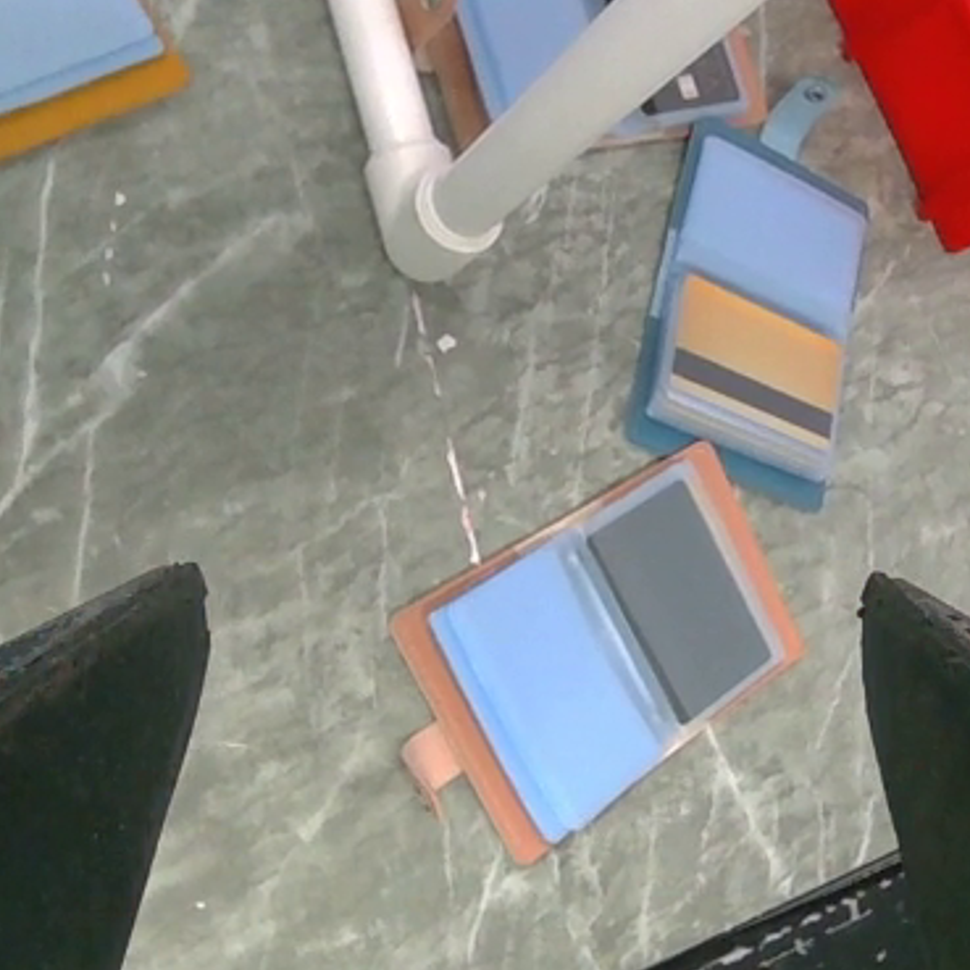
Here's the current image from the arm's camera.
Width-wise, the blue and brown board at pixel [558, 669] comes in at 10 cm.
